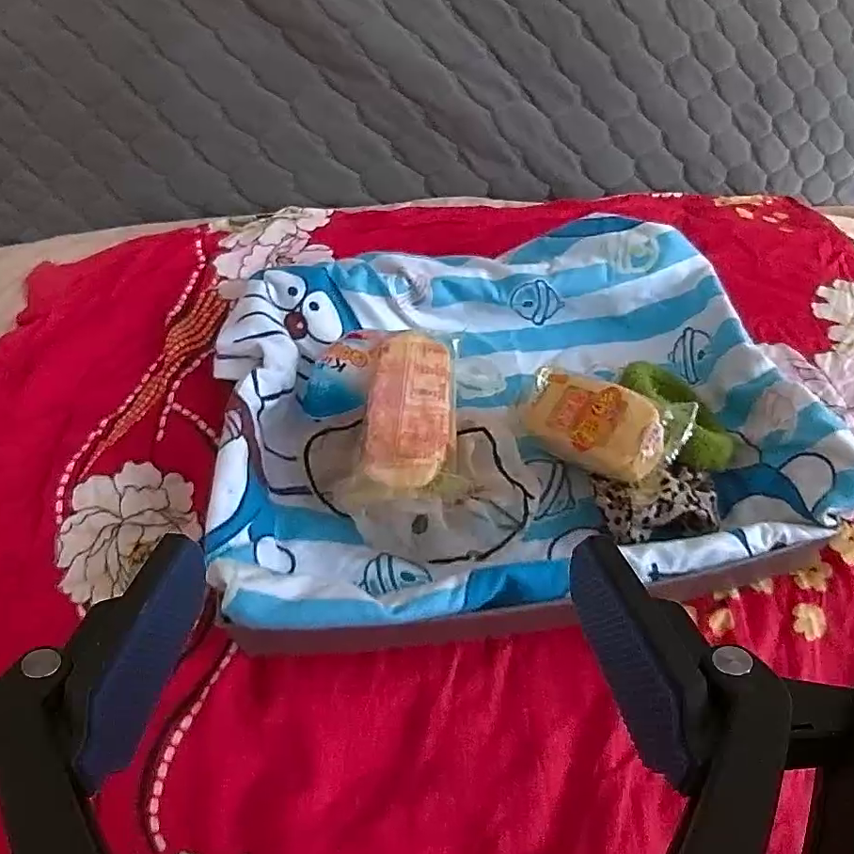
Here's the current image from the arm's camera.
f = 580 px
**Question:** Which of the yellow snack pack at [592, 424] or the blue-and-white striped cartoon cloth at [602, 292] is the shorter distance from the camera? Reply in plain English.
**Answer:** For the yellow snack pack at [592, 424] versus the blue-and-white striped cartoon cloth at [602, 292], closer to the camera is the yellow snack pack.

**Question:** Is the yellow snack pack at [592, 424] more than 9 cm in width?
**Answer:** nope

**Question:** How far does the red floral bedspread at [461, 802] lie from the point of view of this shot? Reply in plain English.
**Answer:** The red floral bedspread at [461, 802] has a depth from the camera of 19.4 cm.

